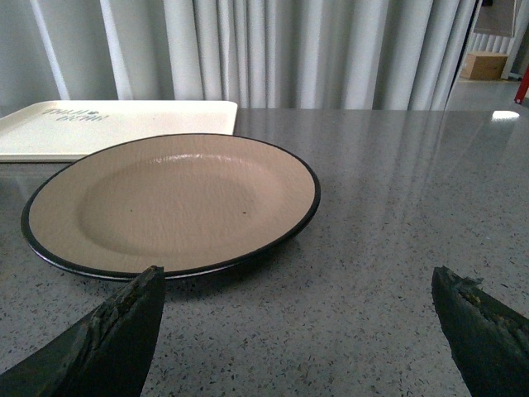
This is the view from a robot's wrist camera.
With respect to the fingers, the plate at (192, 204) is located on the left.
Projected onto the approach axis, the distance from the fingertips to the plate at (192, 204) comes to seven inches.
